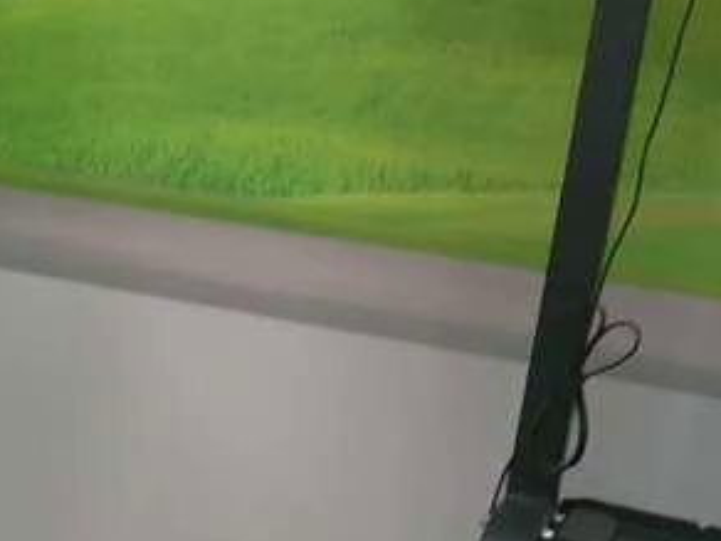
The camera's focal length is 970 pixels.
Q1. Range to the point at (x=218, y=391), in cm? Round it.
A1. 97

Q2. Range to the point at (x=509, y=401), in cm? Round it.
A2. 89

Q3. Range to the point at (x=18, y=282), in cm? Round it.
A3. 103

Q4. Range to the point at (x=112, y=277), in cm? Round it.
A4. 100

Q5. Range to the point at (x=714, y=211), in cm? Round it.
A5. 85

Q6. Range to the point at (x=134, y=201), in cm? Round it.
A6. 100

